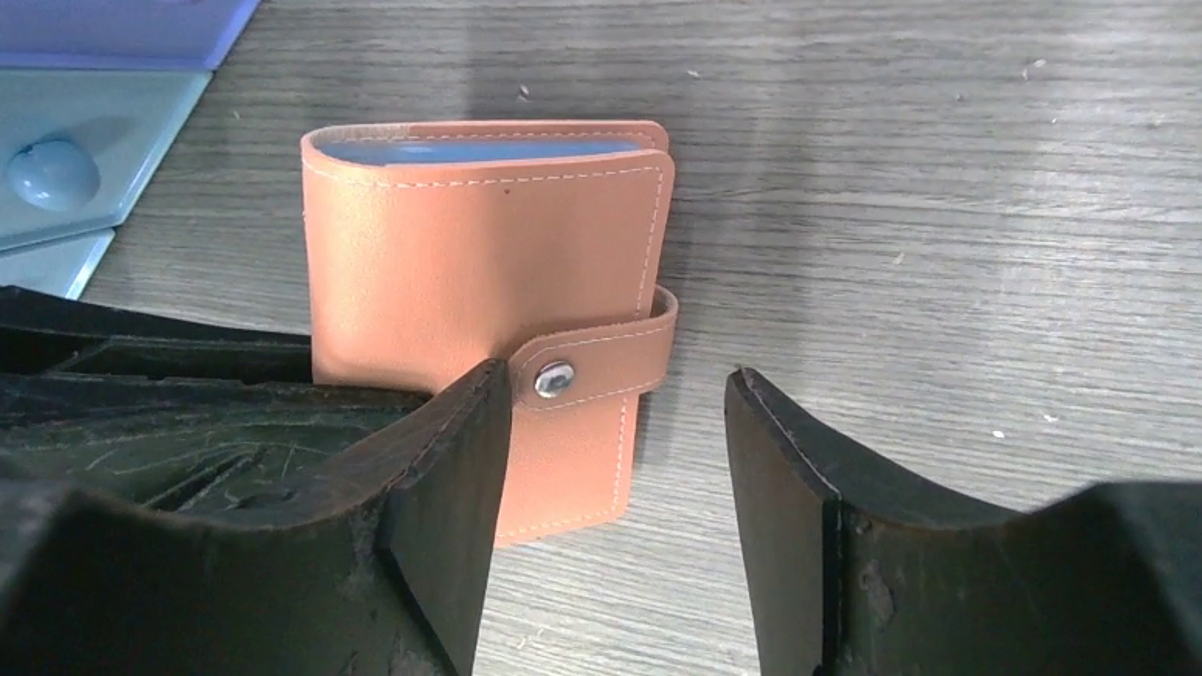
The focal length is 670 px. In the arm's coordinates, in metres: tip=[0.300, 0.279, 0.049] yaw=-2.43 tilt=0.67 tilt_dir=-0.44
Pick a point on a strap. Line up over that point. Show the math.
Strap: pixel (616, 354)
Going straight down, the gripper lands at: (622, 377)
Offset right in the picture ≈ -0.001 m
Offset up in the picture ≈ 0.006 m
Picture right, in the arm's axes = (cos(yaw), sin(yaw)) = (cos(-2.43), sin(-2.43)) = (-0.757, -0.653)
Picture up, in the arm's axes = (-sin(yaw), cos(yaw)) = (0.653, -0.757)
Move = offset right × picture right + offset up × picture up = -0.001 × (-0.757, -0.653) + 0.006 × (0.653, -0.757) = (0.005, -0.004) m
Goal = tip + move = (0.300, 0.279) + (0.005, -0.004) = (0.305, 0.275) m
Length of the move = √(0.005² + (-0.004)²) = 0.006 m
Lined up to begin with (within 0.02 m)? 0.006 < 0.02, so yes
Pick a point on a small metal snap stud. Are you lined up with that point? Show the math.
Small metal snap stud: pixel (557, 372)
Going straight down, the gripper lands at: (622, 377)
Offset right in the picture ≈ -0.011 m
Offset up in the picture ≈ 0.004 m
Picture right, in the arm's axes = (cos(yaw), sin(yaw)) = (cos(-2.43), sin(-2.43)) = (-0.757, -0.653)
Picture up, in the arm's axes = (-sin(yaw), cos(yaw)) = (0.653, -0.757)
Move = offset right × picture right + offset up × picture up = -0.011 × (-0.757, -0.653) + 0.004 × (0.653, -0.757) = (0.011, 0.004) m
Goal = tip + move = (0.300, 0.279) + (0.011, 0.004) = (0.311, 0.283) m
Length of the move = √(0.011² + 0.004²) = 0.012 m
Lined up (within 0.02 m)? 0.012 < 0.02, so yes
